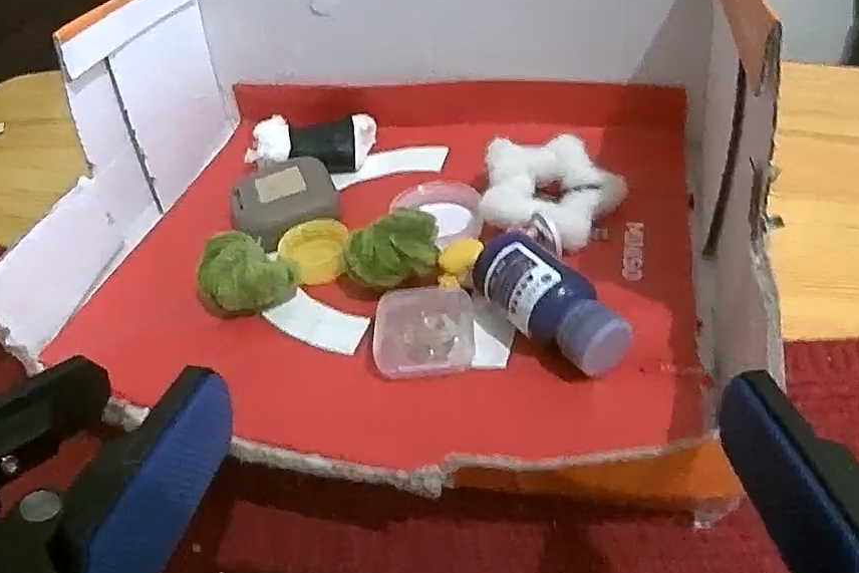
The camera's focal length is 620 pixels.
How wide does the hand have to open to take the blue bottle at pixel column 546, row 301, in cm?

2.6 centimetres

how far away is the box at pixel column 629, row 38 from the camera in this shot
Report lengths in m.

0.283 metres

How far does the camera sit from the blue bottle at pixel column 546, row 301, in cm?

19.1 centimetres

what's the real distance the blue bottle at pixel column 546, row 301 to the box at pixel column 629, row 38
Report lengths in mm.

152 millimetres

